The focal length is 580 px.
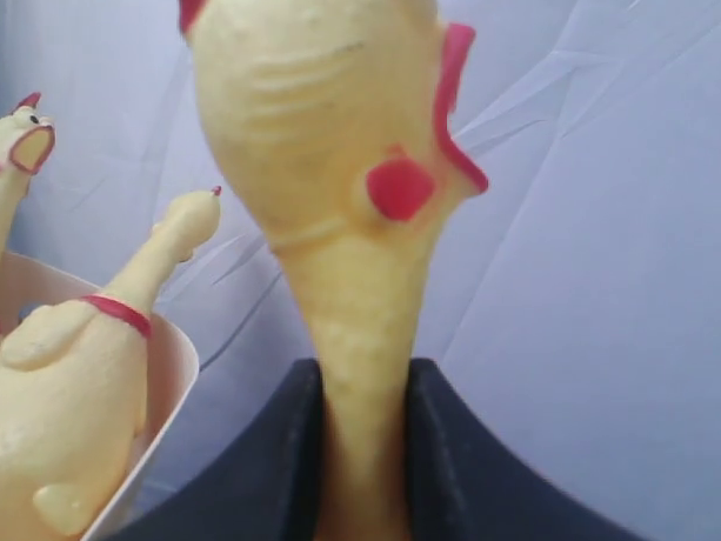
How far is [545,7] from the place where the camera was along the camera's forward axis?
39.2 cm

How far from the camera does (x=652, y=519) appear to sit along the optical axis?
1.508 feet

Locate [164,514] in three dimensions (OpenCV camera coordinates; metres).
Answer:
(-0.021, 0.027, 0.065)

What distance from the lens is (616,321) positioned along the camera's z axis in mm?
429

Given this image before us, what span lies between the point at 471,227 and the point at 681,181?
145 mm

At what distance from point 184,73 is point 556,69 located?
0.311 m

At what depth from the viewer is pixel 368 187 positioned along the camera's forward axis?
9.6 cm

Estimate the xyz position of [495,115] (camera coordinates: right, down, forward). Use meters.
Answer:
(0.099, -0.113, 0.420)

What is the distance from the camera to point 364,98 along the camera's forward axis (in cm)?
9.1

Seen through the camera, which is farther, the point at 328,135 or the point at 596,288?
the point at 596,288

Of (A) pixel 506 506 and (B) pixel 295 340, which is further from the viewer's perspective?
(B) pixel 295 340

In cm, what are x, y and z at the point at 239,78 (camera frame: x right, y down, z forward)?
(-1.9, -3.0, 8.8)

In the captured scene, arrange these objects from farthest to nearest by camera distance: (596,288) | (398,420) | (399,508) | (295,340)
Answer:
(295,340)
(596,288)
(398,420)
(399,508)

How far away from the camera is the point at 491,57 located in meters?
0.411

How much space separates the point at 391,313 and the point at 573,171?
0.353 metres

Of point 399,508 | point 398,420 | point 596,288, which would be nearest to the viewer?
point 399,508

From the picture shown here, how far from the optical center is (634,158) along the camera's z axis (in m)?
0.398

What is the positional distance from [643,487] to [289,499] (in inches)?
18.36

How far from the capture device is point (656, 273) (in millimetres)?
412

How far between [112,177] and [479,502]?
55.8 centimetres

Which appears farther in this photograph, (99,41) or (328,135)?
(99,41)

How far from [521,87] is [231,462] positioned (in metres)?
0.391

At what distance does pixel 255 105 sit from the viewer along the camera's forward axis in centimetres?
8.9
